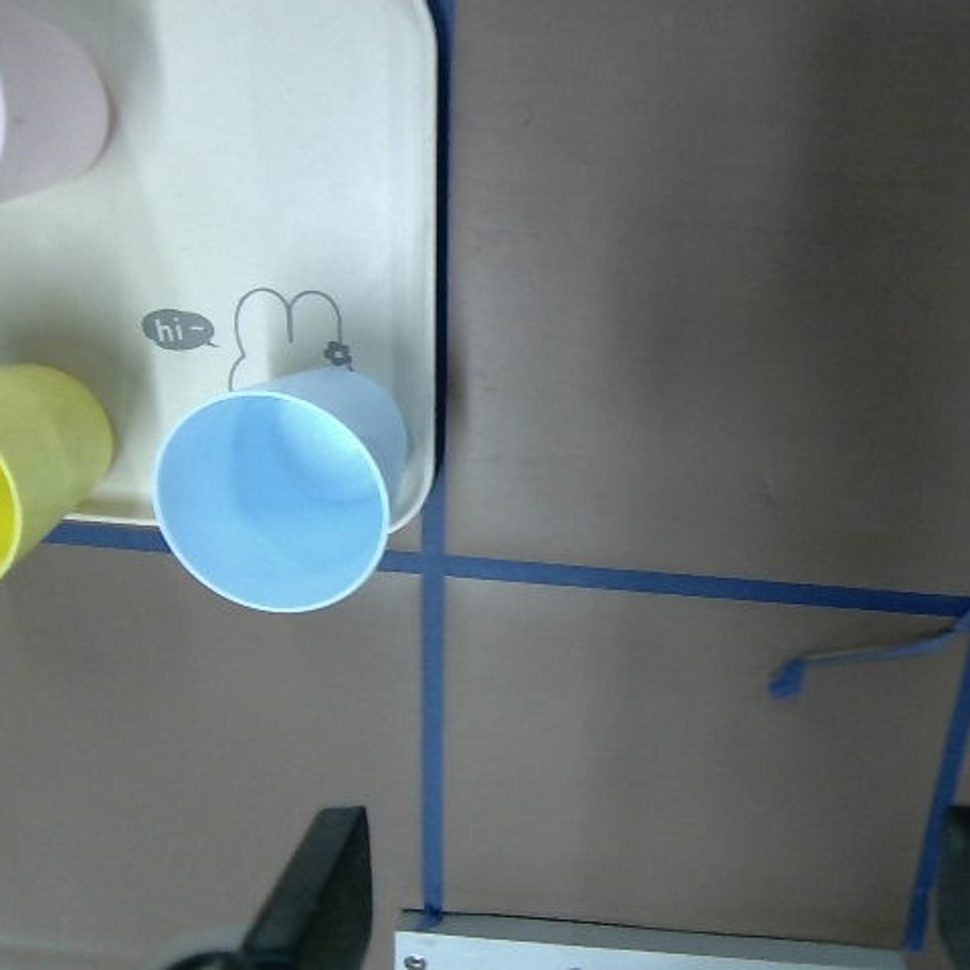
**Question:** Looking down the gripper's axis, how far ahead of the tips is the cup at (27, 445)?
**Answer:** 6.4 inches.

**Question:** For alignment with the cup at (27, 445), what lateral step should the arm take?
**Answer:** 8.1 inches to the left.

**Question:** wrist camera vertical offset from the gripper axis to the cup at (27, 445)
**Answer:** 2.1 inches up.

